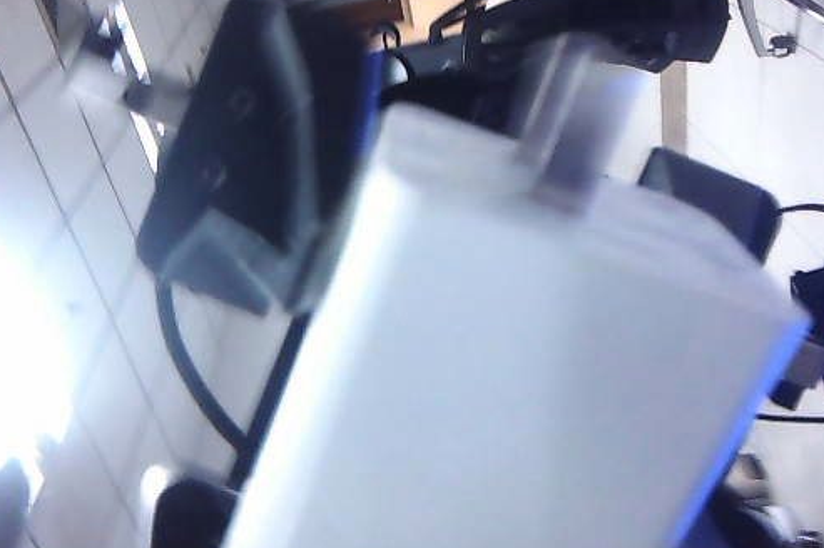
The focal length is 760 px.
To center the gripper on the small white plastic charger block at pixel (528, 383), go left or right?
right

